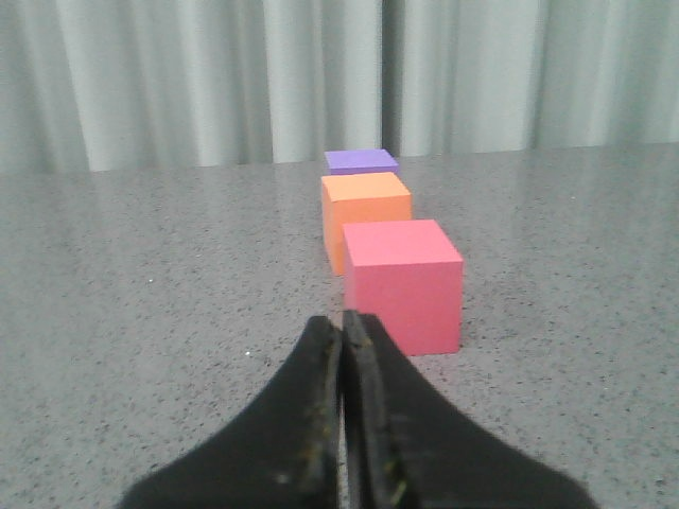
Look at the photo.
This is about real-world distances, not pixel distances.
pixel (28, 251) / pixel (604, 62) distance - 0.712m
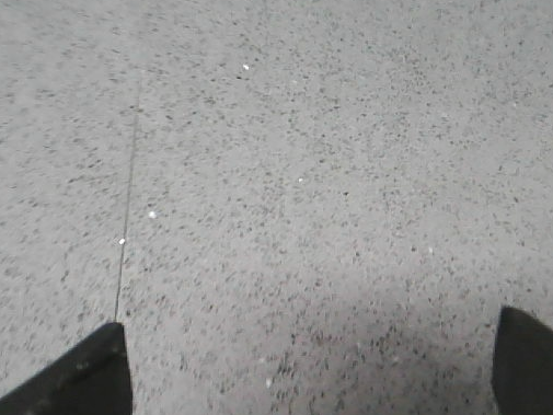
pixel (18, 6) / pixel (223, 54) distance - 0.140m
